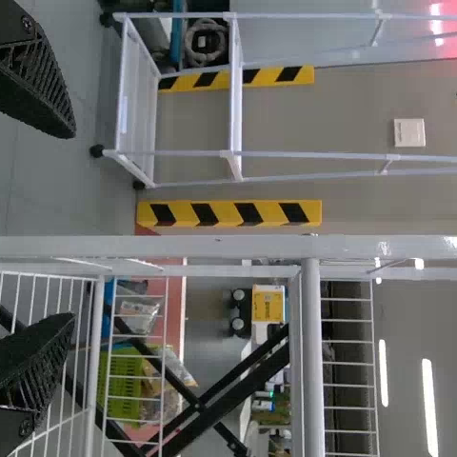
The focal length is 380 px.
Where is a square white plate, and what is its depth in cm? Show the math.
Position in the image: (410, 132)
Endpoints: (391, 133), (425, 133)
Size in the image = 425 - 391 = 34 px
True size ~ 13.0 cm
Distance from the camera = focal length * true size / size in the image = 380 * 13.0 / 34 = 145.3 cm
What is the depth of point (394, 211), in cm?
147.0
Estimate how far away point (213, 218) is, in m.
1.582
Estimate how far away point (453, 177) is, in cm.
145.6
